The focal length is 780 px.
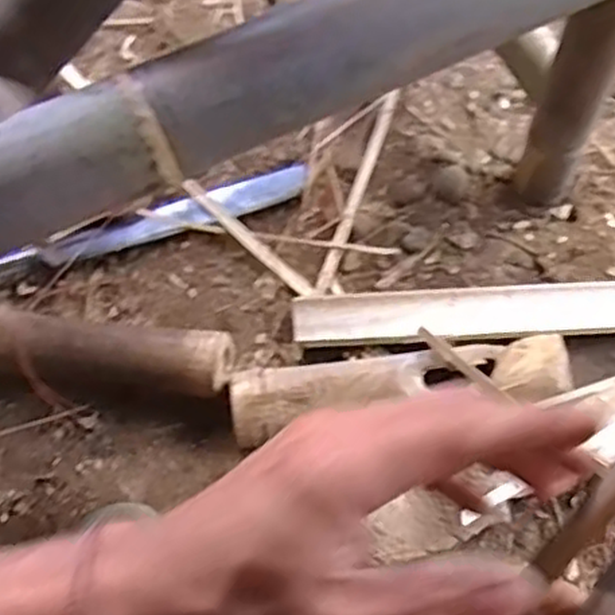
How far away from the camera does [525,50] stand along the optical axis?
71.2cm

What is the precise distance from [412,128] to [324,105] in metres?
0.385

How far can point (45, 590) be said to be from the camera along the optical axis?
0.806 ft

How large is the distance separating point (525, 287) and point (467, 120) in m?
0.206

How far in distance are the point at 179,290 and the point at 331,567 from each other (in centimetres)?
62.5

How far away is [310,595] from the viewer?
21.9 centimetres

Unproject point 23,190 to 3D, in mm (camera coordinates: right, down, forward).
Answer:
(-160, -64, 465)

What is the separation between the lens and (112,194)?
48.8cm

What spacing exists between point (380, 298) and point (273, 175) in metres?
0.189

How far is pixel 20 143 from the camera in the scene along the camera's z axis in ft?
1.521

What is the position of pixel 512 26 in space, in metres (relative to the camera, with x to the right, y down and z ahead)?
(0.137, -0.183, 0.537)

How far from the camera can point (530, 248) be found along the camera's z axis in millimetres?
819

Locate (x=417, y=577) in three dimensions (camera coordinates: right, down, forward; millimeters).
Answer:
(33, 80, 222)

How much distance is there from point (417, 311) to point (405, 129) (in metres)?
0.217

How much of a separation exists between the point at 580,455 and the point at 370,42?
0.329m

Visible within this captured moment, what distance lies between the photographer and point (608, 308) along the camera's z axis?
2.523ft

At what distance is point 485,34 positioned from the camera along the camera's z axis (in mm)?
531

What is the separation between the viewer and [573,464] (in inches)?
10.13
